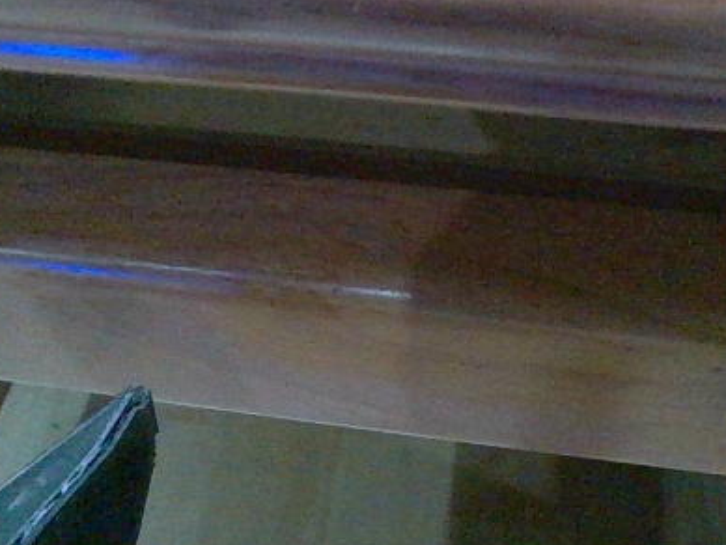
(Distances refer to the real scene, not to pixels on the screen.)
1. The point at (441, 0) and the point at (581, 333): distance? Tell me briefly.
Close to 5.1cm.
2. Would you say the point at (577, 391) is behind the point at (441, 0), depth-wise, from the camera's view?
yep
3. What depth would a depth sensor at the camera report for the point at (581, 333)? Tell me briefly.
Estimated at 9.5cm.
4. Distance between the point at (157, 320) and the point at (131, 226) please
Tell me briefly.
It comes to 1.4cm.
